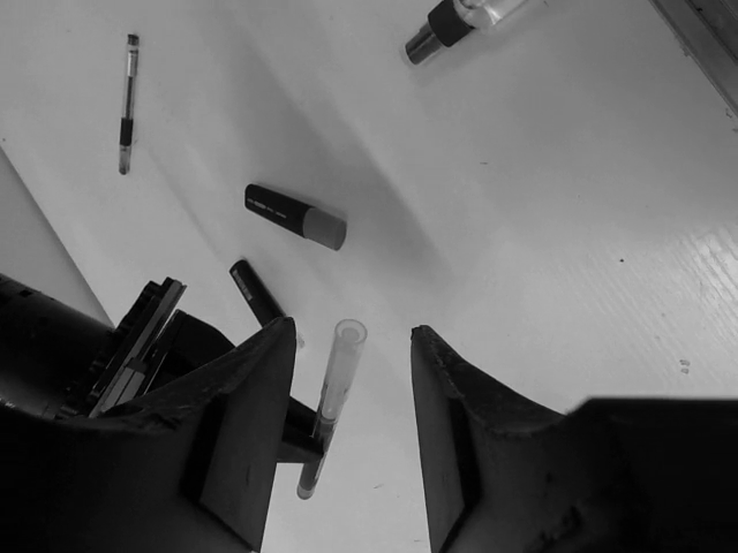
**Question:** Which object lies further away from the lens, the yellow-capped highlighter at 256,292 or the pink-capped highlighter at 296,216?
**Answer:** The yellow-capped highlighter sits farther back.

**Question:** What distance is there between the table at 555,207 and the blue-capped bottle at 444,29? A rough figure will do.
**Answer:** Roughly 12cm.

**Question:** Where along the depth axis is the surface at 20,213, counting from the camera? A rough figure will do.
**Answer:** 66cm.

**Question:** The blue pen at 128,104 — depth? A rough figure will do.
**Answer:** It's 46cm away.

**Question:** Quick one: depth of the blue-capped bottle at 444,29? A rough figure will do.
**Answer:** It's roughly 24cm from the lens.

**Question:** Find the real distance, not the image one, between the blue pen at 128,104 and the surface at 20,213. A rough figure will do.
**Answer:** About 34cm.

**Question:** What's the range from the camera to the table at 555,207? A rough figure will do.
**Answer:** 27cm from the camera.

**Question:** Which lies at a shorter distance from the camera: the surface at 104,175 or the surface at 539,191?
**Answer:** Closer: the surface at 539,191

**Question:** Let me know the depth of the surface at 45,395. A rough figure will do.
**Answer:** 17cm from the camera.

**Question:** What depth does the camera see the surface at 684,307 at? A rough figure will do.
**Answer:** The camera is 25cm from the surface at 684,307.

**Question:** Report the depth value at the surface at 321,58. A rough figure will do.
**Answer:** The camera is 32cm from the surface at 321,58.

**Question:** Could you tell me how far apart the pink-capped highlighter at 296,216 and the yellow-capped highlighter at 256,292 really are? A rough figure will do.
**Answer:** Best guess: 11cm.

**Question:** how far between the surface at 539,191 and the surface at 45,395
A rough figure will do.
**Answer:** The distance is about 26cm.

